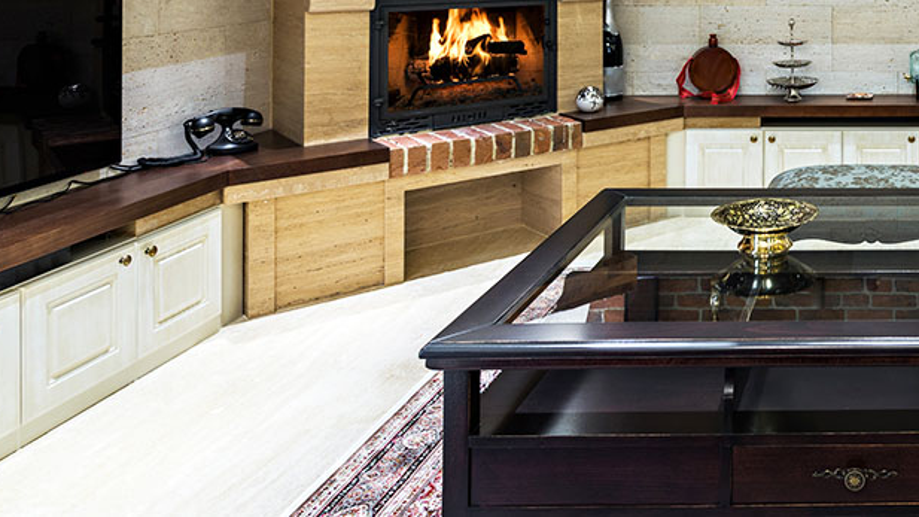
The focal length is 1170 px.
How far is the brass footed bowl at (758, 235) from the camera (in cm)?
283.8
